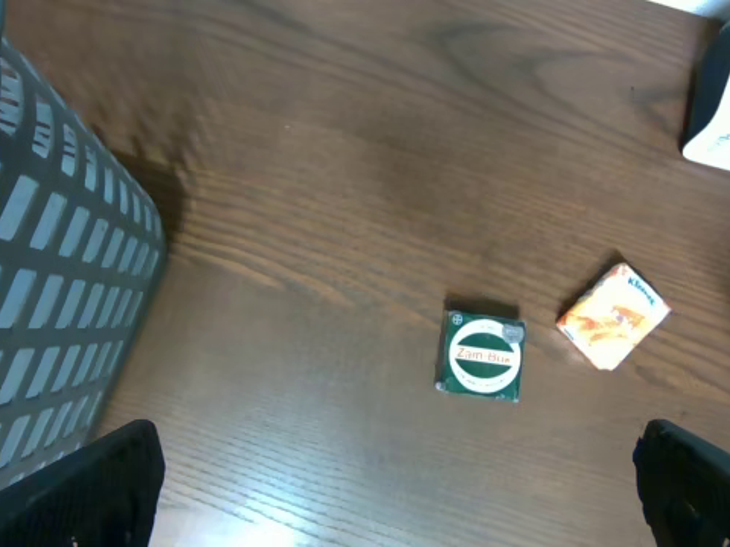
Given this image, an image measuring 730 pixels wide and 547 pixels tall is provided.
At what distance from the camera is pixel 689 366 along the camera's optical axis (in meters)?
0.403

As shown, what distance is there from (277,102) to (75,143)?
0.233m

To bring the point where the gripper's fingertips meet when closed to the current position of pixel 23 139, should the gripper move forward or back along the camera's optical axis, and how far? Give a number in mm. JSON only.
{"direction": "forward", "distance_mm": 94}

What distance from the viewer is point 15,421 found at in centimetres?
25.0

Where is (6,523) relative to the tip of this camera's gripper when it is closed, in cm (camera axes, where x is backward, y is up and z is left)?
(2.9, 0.2, 5.1)

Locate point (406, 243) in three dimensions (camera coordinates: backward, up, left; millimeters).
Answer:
(-419, 25, -36)

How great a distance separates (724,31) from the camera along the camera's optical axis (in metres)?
0.409

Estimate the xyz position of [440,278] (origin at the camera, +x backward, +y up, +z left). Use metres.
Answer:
(-0.414, -0.005, -0.064)

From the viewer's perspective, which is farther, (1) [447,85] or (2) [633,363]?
(1) [447,85]

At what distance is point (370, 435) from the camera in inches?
15.57

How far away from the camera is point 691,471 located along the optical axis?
7.3 cm

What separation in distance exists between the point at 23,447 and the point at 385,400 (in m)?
0.237

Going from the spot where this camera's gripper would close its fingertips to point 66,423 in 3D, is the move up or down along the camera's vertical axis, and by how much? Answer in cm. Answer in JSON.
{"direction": "down", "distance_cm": 5.8}

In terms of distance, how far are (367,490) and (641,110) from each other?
0.412 meters

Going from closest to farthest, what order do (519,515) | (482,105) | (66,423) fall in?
(66,423) < (519,515) < (482,105)

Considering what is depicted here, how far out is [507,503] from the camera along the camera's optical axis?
15.25 inches

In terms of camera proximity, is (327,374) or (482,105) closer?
(327,374)

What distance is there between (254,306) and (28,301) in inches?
7.68

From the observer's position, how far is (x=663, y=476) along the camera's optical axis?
81 mm

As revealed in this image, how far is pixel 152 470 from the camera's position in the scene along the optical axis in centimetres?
9.8

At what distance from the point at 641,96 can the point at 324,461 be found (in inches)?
16.81

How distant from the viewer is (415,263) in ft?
1.366

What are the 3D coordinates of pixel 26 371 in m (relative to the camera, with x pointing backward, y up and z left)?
(-0.243, -0.047, 0.161)

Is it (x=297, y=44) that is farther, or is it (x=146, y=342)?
(x=297, y=44)

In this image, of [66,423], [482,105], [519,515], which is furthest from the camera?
[482,105]

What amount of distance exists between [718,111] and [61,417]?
515 millimetres

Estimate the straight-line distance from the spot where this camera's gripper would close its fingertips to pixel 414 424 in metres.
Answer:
0.316
